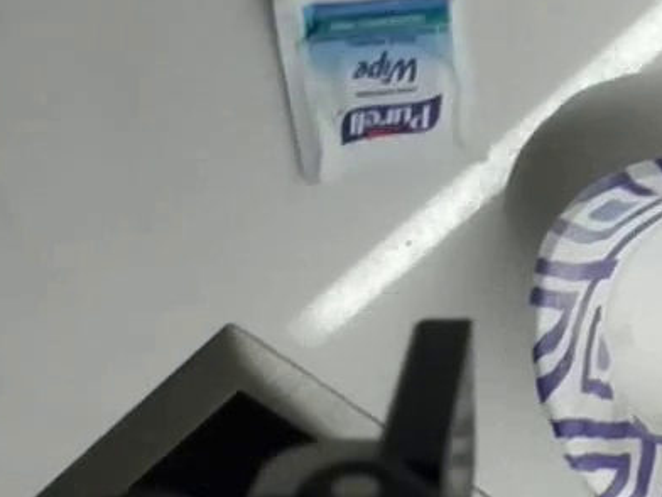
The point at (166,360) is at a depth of 15.5 inches.
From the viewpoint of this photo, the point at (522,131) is 13.7 inches away.
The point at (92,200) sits 14.3 inches from the camera.
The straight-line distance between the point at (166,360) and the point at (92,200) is 2.3 inches.
